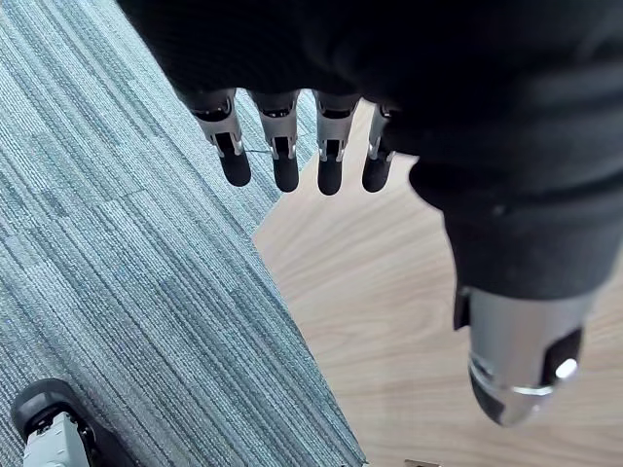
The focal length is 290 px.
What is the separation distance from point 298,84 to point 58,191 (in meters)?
0.547

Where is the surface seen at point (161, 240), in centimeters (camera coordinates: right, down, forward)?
(-26.3, -0.2, 49.0)

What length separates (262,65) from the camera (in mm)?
61

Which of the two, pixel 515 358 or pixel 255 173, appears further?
pixel 255 173

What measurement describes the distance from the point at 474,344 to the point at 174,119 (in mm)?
688

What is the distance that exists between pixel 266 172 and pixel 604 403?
0.630 metres

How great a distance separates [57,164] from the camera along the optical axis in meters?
0.461

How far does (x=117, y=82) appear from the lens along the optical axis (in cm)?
57.0

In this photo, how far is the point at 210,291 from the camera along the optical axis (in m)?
0.493

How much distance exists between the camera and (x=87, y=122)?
0.510m

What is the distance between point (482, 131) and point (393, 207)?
240mm

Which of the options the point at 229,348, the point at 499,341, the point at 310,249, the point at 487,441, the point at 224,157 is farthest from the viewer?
the point at 229,348

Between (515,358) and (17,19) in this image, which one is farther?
(17,19)

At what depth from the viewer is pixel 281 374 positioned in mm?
492

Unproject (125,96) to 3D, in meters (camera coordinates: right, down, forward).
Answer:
(-0.372, -0.278, 0.566)

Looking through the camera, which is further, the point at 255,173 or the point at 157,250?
the point at 255,173

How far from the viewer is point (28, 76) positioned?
1.608 ft

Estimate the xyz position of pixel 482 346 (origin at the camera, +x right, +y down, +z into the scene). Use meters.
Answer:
(0.034, 0.022, 0.063)

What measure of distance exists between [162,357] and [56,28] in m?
0.642

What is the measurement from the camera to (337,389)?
444 millimetres

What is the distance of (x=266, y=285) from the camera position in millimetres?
548

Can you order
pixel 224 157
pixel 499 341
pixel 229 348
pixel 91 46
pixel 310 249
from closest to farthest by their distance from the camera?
pixel 499 341, pixel 224 157, pixel 310 249, pixel 229 348, pixel 91 46

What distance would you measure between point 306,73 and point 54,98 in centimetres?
65.8
